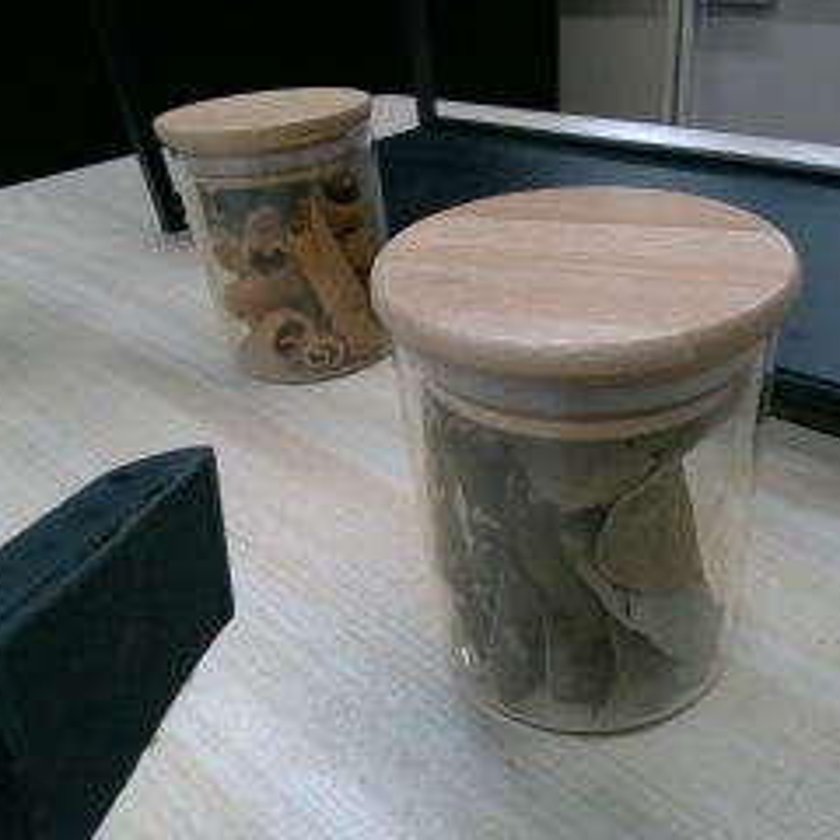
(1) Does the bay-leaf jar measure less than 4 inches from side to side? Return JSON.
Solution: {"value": true}
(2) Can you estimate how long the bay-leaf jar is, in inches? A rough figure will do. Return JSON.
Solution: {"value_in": 4}
